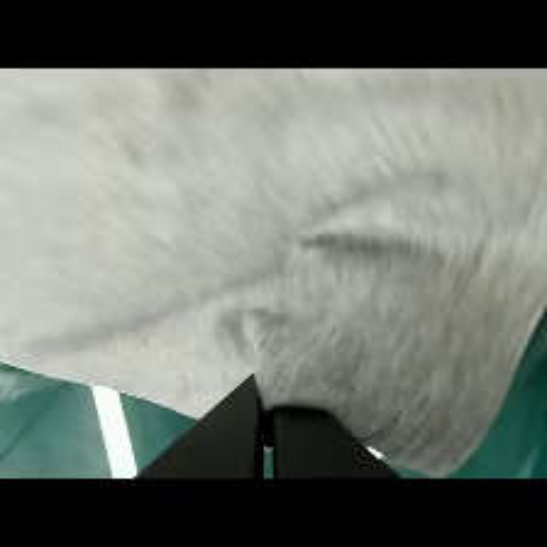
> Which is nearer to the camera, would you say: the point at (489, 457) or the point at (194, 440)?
It looks like the point at (194, 440) is nearer.
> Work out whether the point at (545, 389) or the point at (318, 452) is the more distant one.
It would be the point at (545, 389).
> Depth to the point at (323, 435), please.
It's about 12.0 centimeters away.
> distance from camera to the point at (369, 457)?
Approximately 11.0 centimeters.
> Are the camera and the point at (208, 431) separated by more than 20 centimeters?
No.
